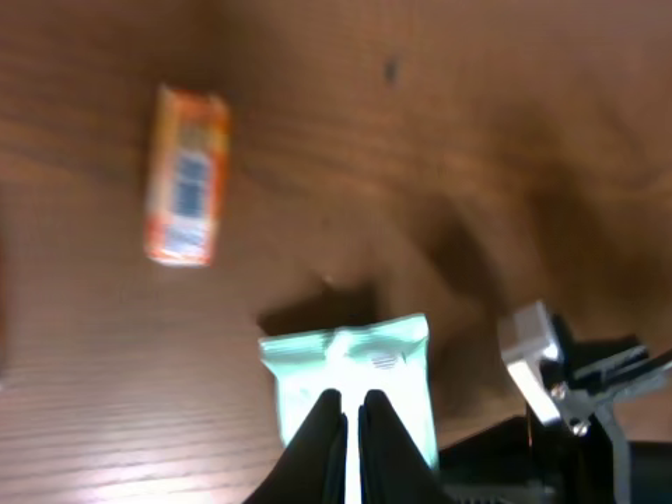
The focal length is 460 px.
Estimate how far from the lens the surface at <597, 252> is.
about 14.4 inches
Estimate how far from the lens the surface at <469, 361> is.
about 12.4 inches
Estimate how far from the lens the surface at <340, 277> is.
about 11.0 inches
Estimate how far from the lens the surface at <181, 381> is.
about 9.6 inches
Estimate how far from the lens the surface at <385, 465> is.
about 2.5 inches
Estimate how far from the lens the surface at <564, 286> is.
about 13.8 inches
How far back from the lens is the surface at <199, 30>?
about 10.0 inches
